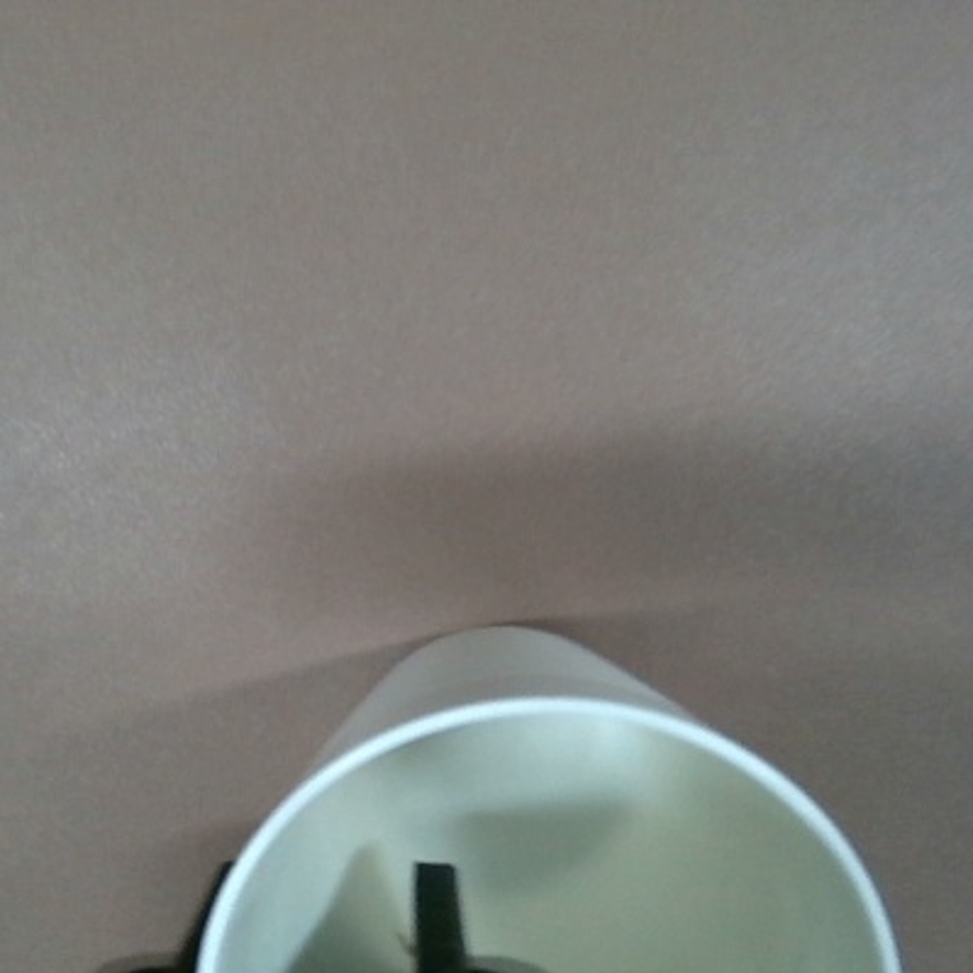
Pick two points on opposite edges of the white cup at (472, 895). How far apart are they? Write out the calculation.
Actual size ≈ 7.8 cm
Endpoints: (213, 914), (862, 867)
Apparent size = √((862 − 213)² + (914 − 867)²) = 651 px
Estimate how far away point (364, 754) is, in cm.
10.3
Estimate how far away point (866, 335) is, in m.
0.177
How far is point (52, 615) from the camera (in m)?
0.184
